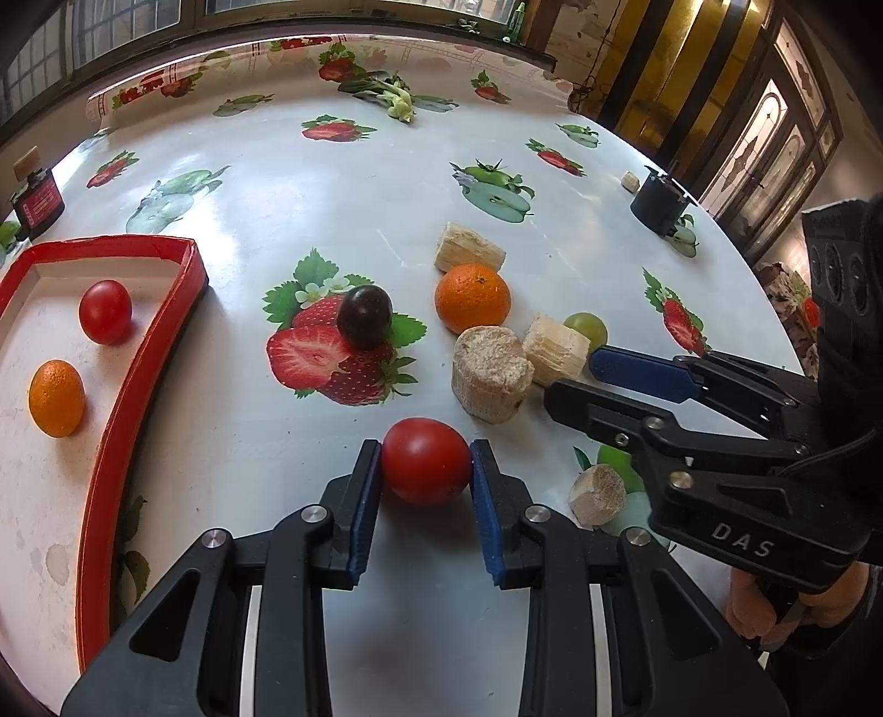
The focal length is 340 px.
Q1. Mirror this picture across its horizontal midline: is the red tray near (188, 275) now right or left of centre?
A1. left

Q2. A puck slides from the red tray near (188, 275) horizontally toward the left border of the image. Will it go over the image's central vertical line?
A2. no

